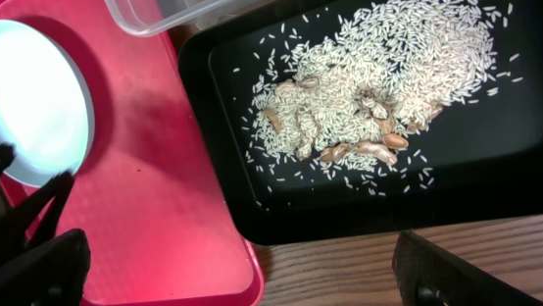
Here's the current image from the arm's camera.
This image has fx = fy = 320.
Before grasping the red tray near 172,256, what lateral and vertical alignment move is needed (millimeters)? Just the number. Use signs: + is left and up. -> +79, -211
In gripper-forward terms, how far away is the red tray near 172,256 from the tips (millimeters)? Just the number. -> 196
